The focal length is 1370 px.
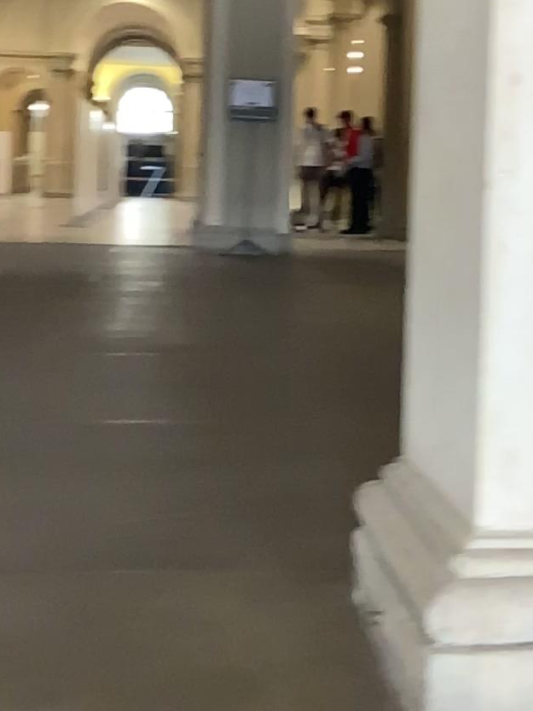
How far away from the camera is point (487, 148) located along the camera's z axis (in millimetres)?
1912

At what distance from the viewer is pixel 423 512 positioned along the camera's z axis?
221 cm

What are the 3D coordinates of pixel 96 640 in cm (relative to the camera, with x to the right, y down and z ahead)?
(-27, 46, 231)

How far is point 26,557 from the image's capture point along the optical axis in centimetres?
278

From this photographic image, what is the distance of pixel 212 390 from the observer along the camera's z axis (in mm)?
4830

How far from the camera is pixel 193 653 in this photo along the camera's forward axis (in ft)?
7.45

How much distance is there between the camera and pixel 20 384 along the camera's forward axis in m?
4.77

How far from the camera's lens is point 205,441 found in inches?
156

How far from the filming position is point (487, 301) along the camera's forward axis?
1.93 meters

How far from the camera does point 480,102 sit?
1.91 metres
